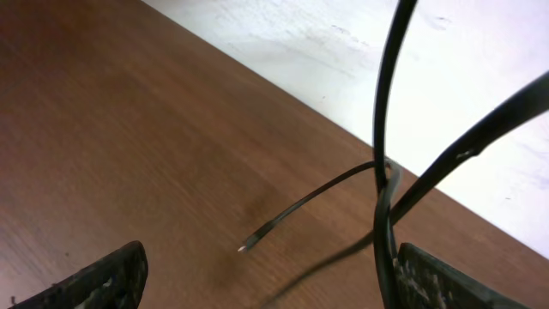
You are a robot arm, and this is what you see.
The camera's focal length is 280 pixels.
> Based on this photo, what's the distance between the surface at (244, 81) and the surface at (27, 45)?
412 mm.
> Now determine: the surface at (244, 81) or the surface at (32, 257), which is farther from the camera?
The surface at (244, 81).
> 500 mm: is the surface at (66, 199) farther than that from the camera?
Nope.
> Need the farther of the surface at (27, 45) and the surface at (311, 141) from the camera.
The surface at (27, 45).
